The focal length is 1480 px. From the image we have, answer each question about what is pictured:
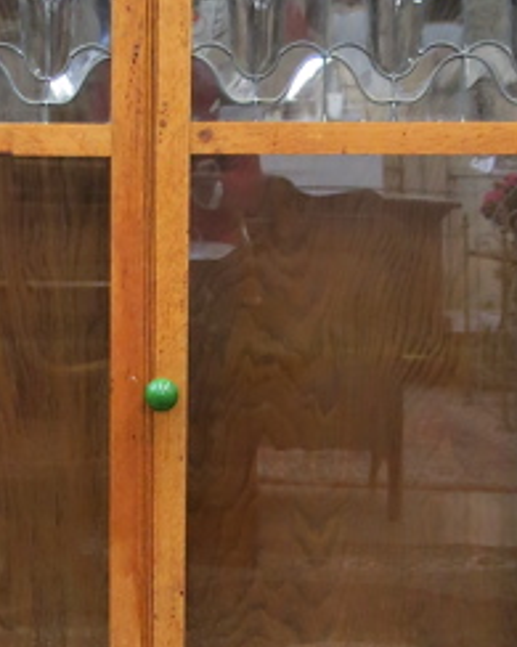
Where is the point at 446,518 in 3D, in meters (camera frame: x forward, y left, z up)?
(1.90, -0.24, -0.25)

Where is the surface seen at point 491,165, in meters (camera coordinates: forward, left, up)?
(1.79, -0.28, 0.19)

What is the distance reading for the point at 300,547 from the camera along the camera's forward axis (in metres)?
1.87

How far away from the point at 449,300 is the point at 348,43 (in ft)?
1.13

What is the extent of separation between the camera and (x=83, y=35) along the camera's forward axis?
5.72 ft

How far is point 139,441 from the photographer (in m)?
1.77

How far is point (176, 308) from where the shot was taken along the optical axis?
5.77 feet

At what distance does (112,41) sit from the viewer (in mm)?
1724

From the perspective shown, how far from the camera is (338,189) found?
71.1 inches

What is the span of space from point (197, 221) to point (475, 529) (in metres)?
0.53

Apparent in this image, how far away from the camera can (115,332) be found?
1.76 metres

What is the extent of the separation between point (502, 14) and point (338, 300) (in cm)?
39

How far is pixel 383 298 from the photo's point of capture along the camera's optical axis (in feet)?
6.14

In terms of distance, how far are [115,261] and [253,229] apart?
0.17 m

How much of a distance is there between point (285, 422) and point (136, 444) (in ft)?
0.66

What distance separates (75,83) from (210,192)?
0.67ft

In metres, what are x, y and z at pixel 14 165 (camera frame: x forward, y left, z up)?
(1.79, 0.29, 0.19)

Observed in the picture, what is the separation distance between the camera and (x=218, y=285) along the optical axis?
1.79 m
